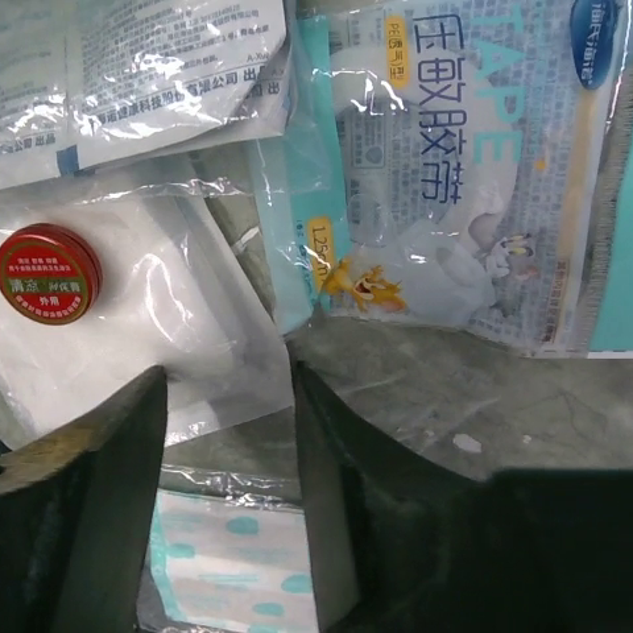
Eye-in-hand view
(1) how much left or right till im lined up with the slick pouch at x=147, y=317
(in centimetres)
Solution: 2.2 centimetres to the left
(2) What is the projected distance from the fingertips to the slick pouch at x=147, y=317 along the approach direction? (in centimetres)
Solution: roughly 0.8 centimetres
